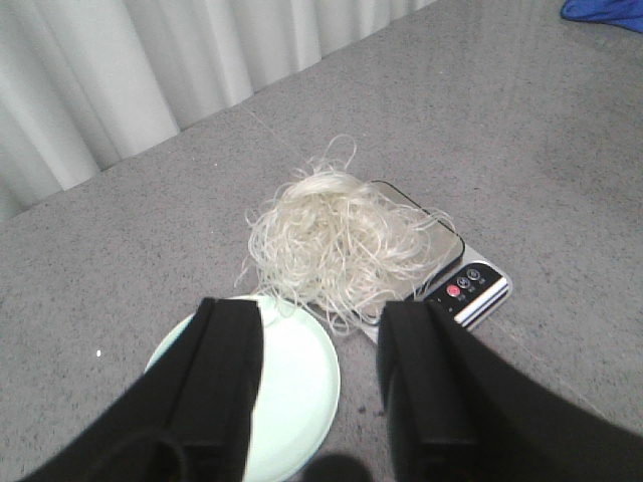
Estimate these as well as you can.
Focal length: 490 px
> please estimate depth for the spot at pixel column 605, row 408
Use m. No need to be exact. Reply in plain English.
About 0.42 metres from the camera.
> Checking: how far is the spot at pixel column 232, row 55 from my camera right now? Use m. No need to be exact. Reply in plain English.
About 0.71 metres.
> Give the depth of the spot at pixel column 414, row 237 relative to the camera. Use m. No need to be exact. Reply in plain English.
Looks like 0.52 metres.
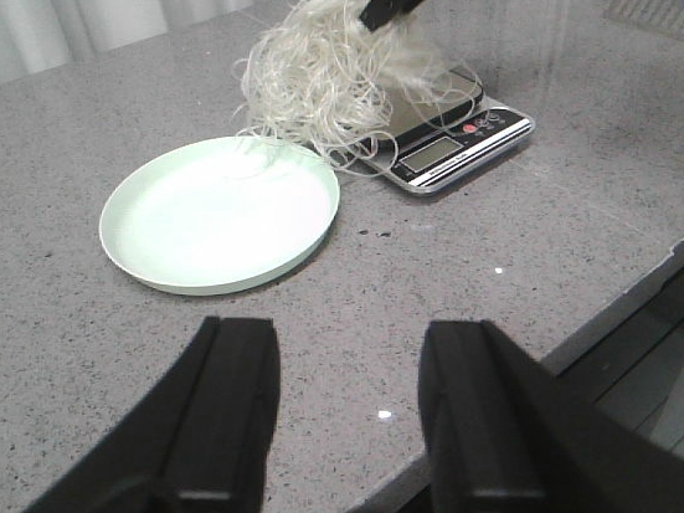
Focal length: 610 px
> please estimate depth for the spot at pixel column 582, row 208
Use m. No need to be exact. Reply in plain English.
About 0.47 metres from the camera.
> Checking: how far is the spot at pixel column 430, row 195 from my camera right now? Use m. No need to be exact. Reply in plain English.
About 0.48 metres.
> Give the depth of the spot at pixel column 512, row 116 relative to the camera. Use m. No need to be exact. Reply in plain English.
Looks like 0.53 metres.
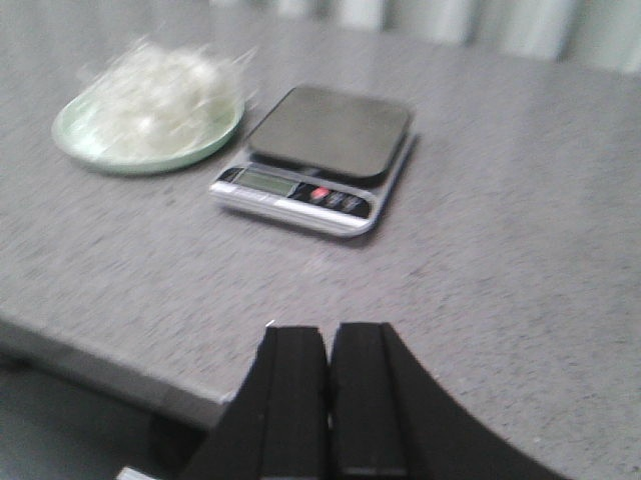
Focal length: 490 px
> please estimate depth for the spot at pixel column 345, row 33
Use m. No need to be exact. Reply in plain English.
About 0.75 metres from the camera.
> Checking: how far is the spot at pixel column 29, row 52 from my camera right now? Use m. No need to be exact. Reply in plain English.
About 0.66 metres.
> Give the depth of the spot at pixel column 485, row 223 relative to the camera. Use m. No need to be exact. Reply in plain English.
Looks like 0.43 metres.
